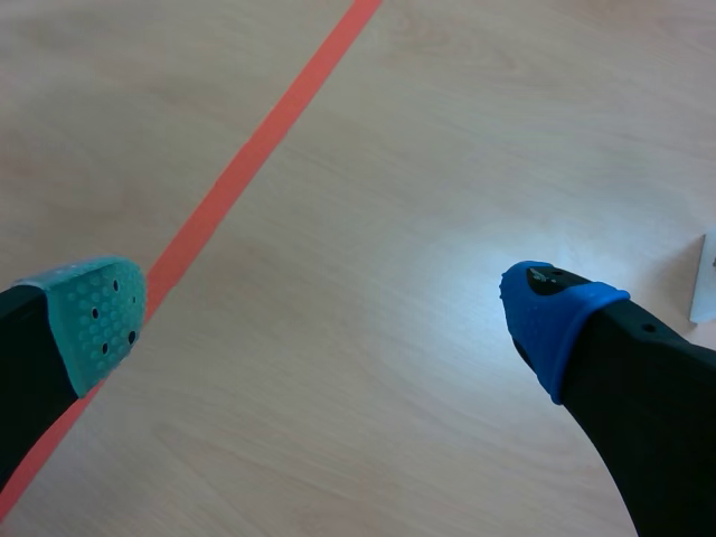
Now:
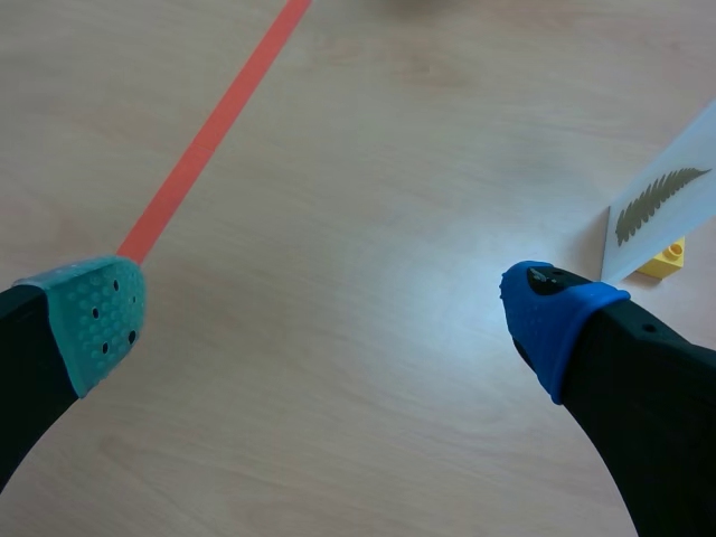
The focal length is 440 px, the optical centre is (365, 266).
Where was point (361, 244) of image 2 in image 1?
[436, 248]
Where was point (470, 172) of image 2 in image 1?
[555, 183]
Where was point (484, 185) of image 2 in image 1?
[569, 198]
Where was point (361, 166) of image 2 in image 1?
[440, 164]
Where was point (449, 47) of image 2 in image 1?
[539, 46]
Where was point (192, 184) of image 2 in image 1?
[262, 165]
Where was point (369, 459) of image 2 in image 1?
[432, 477]
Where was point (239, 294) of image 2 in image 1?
[305, 288]
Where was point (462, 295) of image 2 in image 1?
hidden
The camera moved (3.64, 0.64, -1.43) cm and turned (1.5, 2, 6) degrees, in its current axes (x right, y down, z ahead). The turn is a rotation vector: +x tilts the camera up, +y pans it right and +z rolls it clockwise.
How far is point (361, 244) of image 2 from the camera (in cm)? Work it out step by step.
Match in image 1: (436, 248)
Lens distortion: small
Without the rotation = (436, 248) rotated by (-1.5, -2, -6) degrees = (419, 253)
Shift in x = 419 - 361 = 58 px
Pixels from centre = 419 - 365 = 54 px
Depth = (focal length * move right - pixels from centre * move ahead) / shift = (440 * 3.64 - 54 * (-1.43)) / 58 = (1601.6 - (-77.22)) / 58 = 1678.82 / 58 = 28.9 cm
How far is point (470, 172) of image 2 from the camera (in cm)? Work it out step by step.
Match in image 1: (555, 183)
Lens distortion: small
Without the rotation = (555, 183) rotated by (-1.5, -2, -6) degrees = (527, 178)
Shift in x = 527 - 470 = 57 px
Pixels from centre = 527 - 365 = 162 px
Depth = (focal length * move right - pixels from centre * move ahead) / shift = (440 * 3.64 - 162 * (-1.43)) / 57 = (1601.6 - (-231.66)) / 57 = 1833.26 / 57 = 32.2 cm
